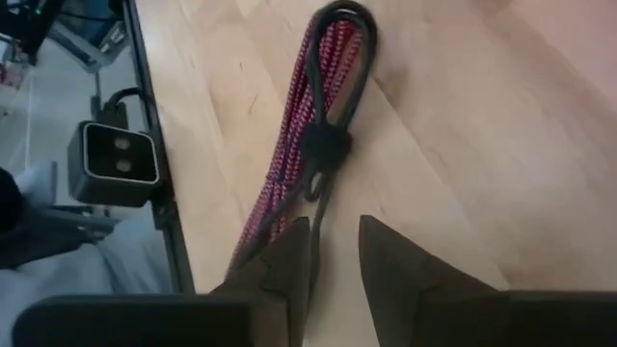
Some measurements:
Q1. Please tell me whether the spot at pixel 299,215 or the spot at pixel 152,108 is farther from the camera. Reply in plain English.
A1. In this photo, of the spot at pixel 299,215 and the spot at pixel 152,108, the more distant one is the spot at pixel 152,108.

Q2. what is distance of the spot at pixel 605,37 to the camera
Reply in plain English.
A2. The spot at pixel 605,37 sits 92 mm from the camera.

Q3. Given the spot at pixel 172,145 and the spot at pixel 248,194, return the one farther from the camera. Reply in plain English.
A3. Comparing how far the spot at pixel 172,145 and the spot at pixel 248,194 are from the camera, the farther is the spot at pixel 172,145.

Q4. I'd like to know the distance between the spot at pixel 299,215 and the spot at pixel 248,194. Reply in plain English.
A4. A string stretched from the spot at pixel 299,215 to the spot at pixel 248,194 would measure 38 mm.

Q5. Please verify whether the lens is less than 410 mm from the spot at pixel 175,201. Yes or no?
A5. Yes

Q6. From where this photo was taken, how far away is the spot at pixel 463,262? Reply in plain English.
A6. The distance from the camera to the spot at pixel 463,262 is 104 mm.

